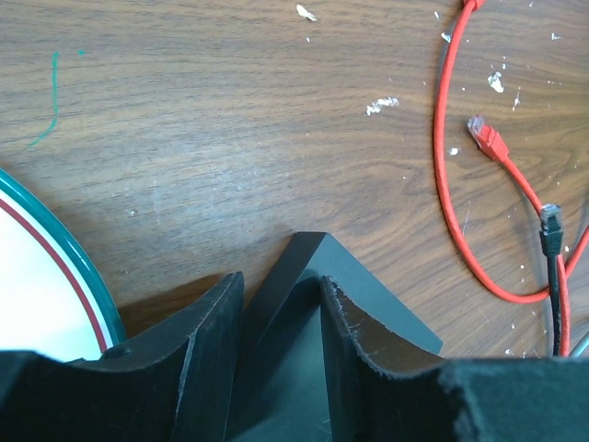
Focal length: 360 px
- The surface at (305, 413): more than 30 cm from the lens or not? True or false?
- false
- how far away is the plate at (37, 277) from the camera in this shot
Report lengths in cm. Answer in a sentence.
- In this image, the depth of the plate at (37, 277) is roughly 10.4 cm.
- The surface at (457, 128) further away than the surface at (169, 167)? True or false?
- true
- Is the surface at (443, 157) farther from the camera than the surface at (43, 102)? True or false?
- true
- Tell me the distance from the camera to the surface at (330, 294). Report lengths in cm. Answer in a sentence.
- The surface at (330, 294) has a depth from the camera of 11.9 cm.
